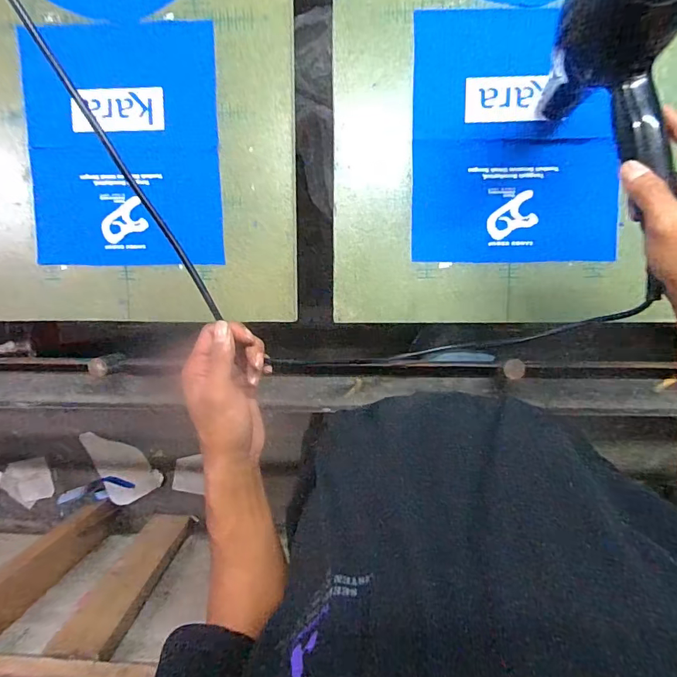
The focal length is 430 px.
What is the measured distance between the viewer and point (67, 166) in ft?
1.884

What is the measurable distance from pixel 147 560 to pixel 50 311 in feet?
2.624

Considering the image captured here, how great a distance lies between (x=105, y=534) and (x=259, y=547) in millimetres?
1218

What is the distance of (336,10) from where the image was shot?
531 mm

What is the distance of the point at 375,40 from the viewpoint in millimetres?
534

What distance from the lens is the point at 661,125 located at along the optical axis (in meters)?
0.347

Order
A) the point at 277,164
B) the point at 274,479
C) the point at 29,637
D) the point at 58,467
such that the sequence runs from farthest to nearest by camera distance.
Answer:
the point at 58,467 > the point at 29,637 > the point at 277,164 > the point at 274,479

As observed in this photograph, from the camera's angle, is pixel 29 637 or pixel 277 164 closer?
pixel 277 164

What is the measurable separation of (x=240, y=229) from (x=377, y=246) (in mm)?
179

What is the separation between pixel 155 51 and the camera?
0.558 m

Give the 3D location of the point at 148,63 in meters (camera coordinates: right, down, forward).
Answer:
(-0.245, -0.354, 0.561)

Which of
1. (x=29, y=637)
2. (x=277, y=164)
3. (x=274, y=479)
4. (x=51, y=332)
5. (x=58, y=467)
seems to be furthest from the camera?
(x=58, y=467)

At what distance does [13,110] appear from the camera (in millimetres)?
572

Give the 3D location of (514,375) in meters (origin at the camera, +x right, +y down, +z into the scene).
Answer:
(0.206, 0.043, 0.501)

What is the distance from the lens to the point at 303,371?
0.559 meters

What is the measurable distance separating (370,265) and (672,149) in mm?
313

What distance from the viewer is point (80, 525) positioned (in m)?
1.271

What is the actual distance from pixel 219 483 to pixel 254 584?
9.9 centimetres

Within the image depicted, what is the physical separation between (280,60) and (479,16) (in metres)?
0.246

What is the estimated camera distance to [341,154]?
55.1cm

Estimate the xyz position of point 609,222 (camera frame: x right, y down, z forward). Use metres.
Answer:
(0.331, -0.141, 0.528)

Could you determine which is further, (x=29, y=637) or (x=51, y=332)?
(x=29, y=637)

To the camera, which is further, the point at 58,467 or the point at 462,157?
the point at 58,467
